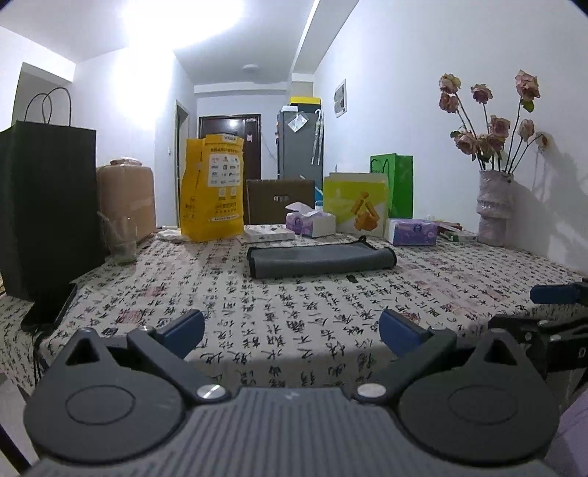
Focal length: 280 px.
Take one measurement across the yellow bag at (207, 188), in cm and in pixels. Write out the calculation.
True size ≈ 19.0 cm
Edge pixels: (180, 188), (243, 188)
Apparent size = 243 - 180 = 63 px
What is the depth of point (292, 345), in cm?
28.4
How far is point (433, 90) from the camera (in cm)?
105.3
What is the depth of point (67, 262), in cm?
41.5
